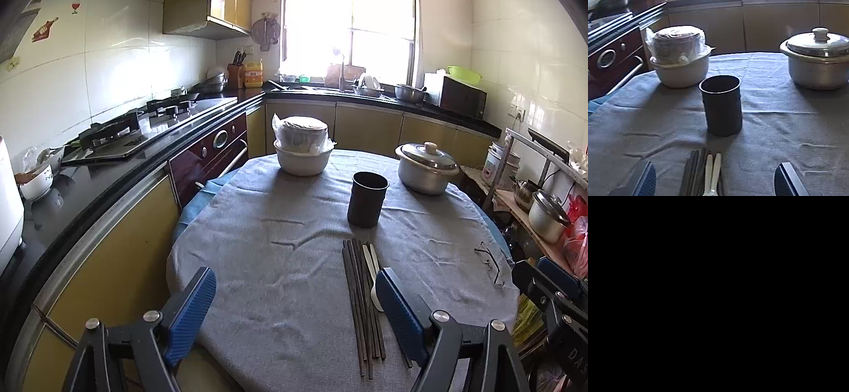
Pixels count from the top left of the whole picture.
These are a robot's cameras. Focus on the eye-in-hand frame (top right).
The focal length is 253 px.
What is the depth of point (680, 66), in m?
0.665
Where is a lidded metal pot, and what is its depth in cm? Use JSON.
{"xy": [820, 60], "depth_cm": 54.7}
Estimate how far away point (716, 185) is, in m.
0.388
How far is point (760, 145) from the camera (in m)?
0.473
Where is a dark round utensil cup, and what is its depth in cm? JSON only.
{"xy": [721, 105], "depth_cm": 47.5}
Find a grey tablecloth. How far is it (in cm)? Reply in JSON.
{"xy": [811, 138], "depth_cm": 46.5}
